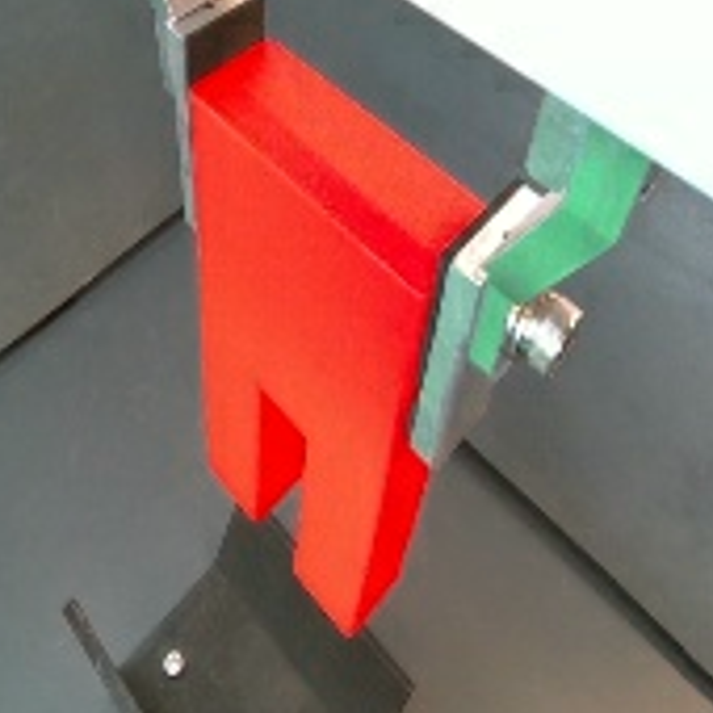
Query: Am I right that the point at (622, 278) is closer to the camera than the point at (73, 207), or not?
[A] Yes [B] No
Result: A
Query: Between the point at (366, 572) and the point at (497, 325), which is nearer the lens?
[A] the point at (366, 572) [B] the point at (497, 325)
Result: B
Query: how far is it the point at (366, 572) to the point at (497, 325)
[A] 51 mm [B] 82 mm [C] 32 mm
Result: B
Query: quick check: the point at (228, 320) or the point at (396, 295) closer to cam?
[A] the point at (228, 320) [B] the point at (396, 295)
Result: B
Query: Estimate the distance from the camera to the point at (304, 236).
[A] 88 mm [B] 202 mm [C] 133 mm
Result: C
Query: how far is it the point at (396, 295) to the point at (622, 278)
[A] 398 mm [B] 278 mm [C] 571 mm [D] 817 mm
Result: B
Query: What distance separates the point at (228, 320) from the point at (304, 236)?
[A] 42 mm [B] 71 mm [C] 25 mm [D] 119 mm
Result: A
